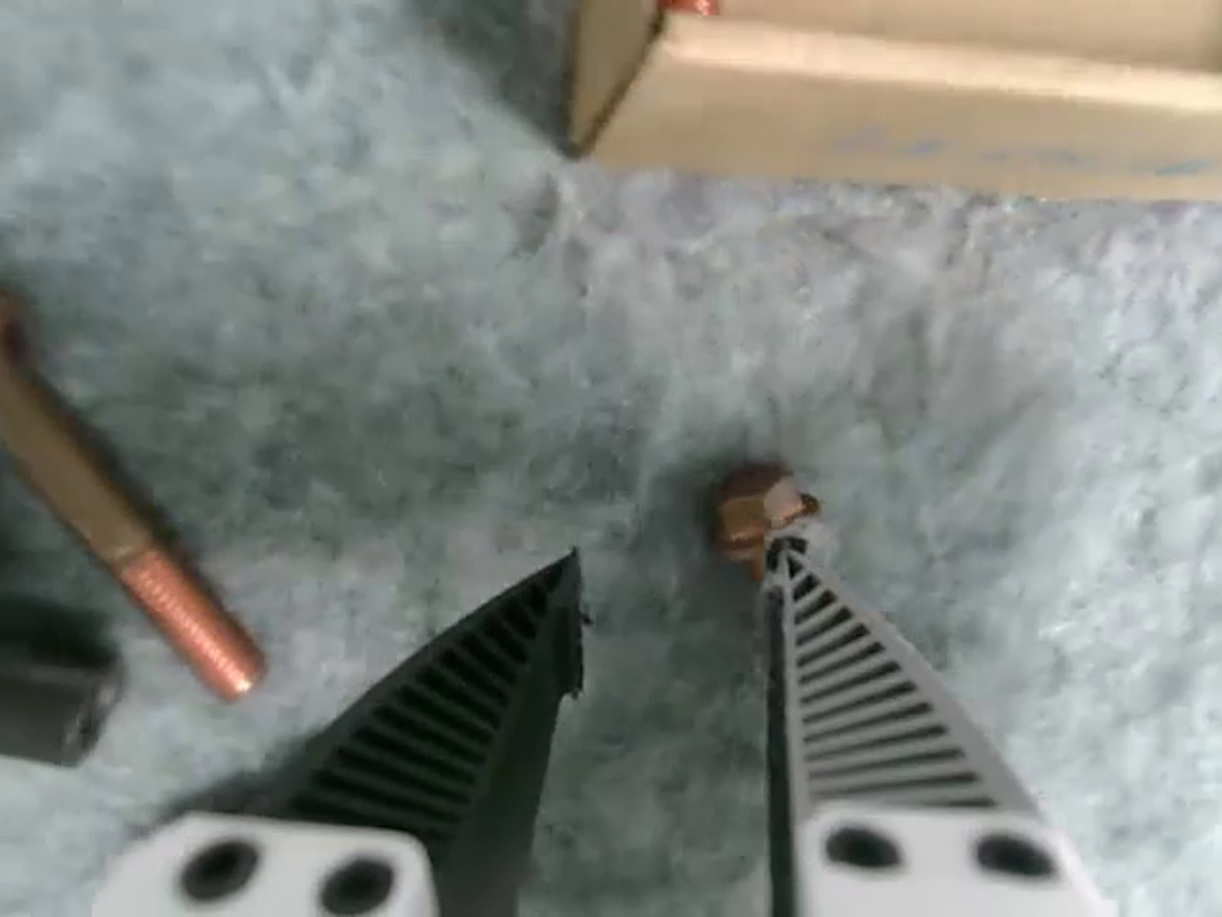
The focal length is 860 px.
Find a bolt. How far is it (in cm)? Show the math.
Location: (764, 509)
Endpoints: (722, 553), (789, 475)
Apparent size = √((789 - 722)² + (553 - 475)²) = 103 px
True size ≈ 1.8 cm
Distance = focal length · true size / apparent size = 860 · 1.8 / 103 = 15.0 cm
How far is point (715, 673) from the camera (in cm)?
15.3
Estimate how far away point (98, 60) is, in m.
0.126
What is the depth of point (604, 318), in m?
0.143
